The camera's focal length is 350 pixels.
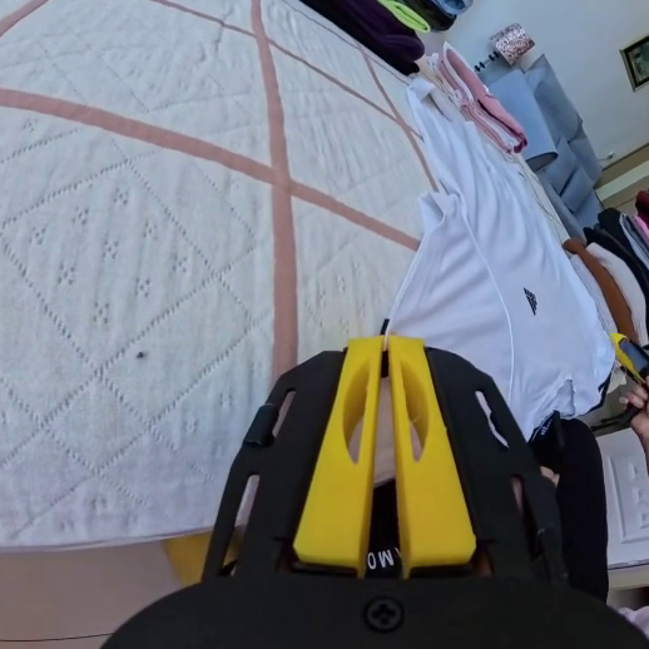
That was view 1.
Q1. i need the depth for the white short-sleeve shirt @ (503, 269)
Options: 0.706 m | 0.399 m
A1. 0.399 m

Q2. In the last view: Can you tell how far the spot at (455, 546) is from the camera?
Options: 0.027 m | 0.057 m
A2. 0.057 m

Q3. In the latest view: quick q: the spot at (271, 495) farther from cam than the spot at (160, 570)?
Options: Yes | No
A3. No

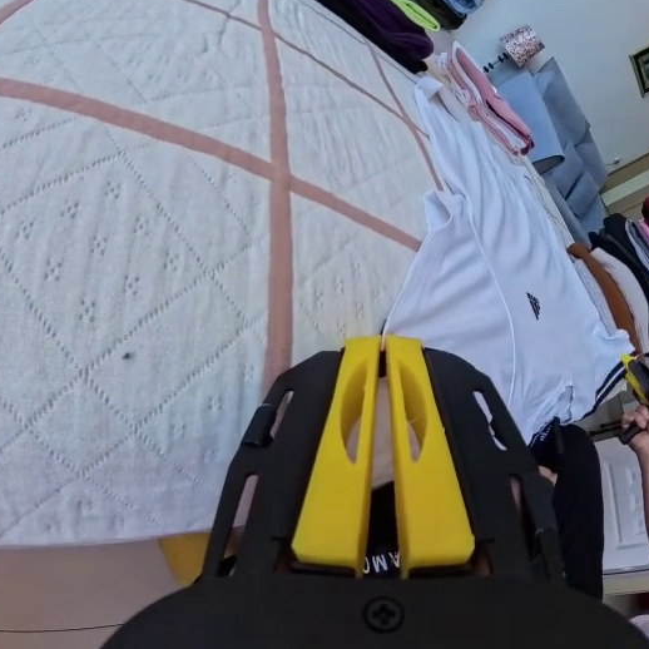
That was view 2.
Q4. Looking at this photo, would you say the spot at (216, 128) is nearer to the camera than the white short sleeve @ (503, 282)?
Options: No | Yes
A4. Yes

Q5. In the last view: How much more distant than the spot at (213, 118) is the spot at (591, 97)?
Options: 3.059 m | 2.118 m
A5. 2.118 m

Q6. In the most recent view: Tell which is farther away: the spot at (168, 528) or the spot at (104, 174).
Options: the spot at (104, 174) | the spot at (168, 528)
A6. the spot at (168, 528)

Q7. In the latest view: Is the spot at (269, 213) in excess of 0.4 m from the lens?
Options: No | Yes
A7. No

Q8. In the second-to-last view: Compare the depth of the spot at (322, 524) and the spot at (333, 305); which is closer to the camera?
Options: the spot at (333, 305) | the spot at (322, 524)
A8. the spot at (322, 524)

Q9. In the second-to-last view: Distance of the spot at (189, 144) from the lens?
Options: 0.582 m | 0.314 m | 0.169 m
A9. 0.169 m

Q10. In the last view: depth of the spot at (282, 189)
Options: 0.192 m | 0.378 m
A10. 0.192 m

